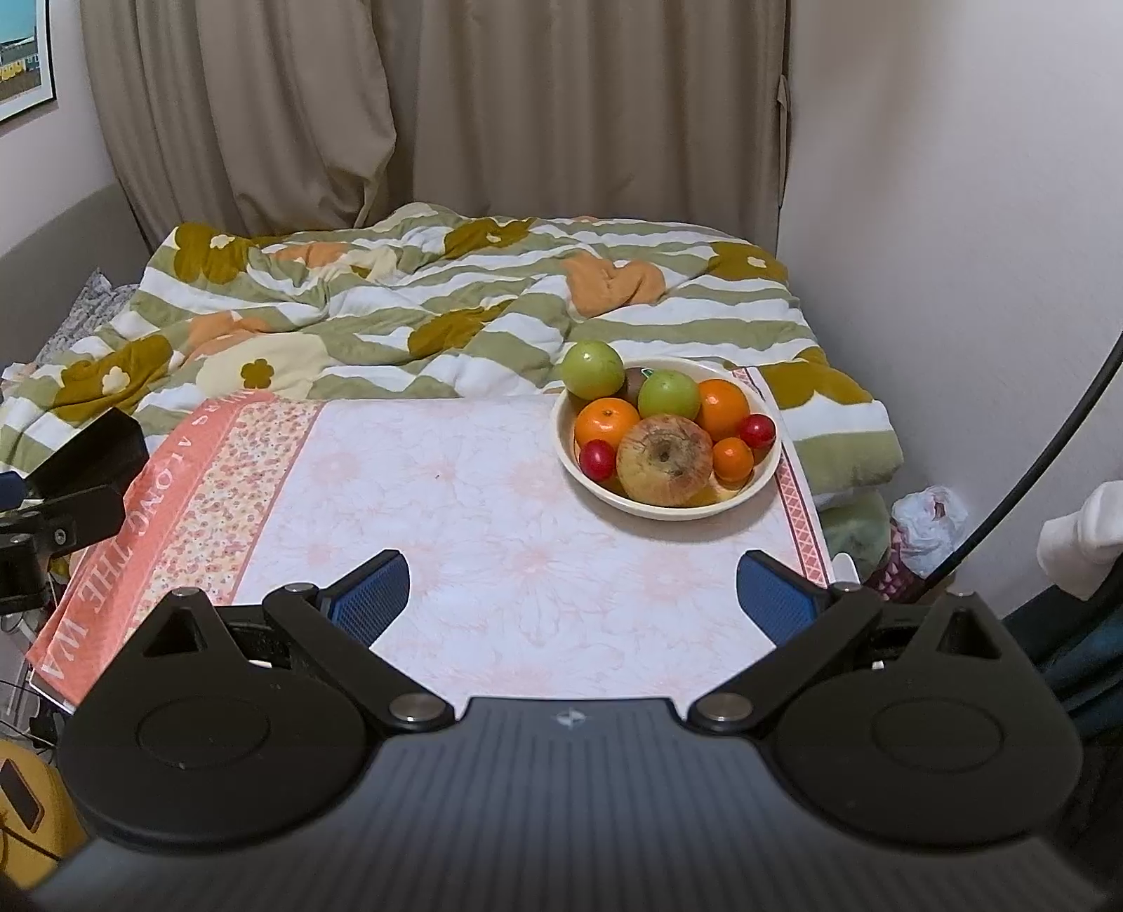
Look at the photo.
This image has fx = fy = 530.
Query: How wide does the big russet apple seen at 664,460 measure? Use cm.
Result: 7.1 cm
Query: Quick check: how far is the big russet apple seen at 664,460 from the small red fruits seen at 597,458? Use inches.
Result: 2.1 in
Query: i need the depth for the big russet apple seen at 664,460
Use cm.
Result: 37.7 cm
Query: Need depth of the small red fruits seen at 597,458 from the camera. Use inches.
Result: 15.9 in
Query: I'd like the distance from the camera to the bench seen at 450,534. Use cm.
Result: 40.6 cm
